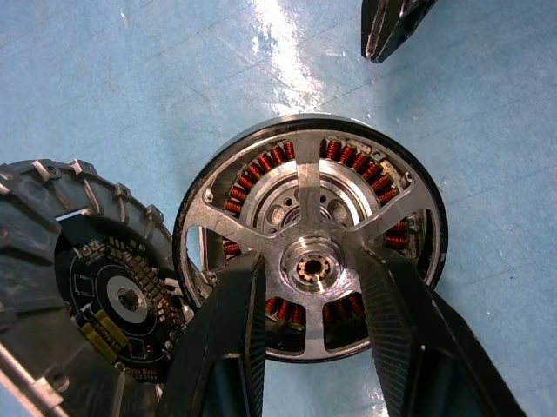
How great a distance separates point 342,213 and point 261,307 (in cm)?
4.2

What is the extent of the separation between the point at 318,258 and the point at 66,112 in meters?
0.207

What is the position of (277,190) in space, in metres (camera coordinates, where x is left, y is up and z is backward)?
(0.000, 0.006, -0.103)

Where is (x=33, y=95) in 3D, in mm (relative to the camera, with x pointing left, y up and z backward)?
(165, 78, -229)

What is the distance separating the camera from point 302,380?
0.560 ft

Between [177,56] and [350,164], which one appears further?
[177,56]

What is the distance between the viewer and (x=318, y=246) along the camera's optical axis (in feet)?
0.315

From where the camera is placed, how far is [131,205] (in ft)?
0.416

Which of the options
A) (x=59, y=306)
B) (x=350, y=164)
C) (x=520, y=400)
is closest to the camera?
(x=59, y=306)

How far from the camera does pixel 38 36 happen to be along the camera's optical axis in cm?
22.9

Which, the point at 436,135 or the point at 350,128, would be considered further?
the point at 436,135

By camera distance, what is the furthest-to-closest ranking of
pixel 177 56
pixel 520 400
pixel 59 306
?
pixel 177 56
pixel 520 400
pixel 59 306

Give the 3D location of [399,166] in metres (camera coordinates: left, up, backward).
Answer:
(-0.034, 0.012, -0.095)

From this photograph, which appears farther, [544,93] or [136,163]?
[136,163]

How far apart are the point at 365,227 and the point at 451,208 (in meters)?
0.078

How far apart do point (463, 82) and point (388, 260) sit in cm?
11.7

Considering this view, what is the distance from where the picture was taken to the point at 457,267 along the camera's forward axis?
0.152 metres

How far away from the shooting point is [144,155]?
198mm

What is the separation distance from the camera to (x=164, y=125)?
0.196 meters

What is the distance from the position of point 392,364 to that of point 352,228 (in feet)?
0.122

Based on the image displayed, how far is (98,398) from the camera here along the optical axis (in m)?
0.075

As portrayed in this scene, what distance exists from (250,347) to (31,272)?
5.3cm

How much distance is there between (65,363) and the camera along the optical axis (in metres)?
0.073
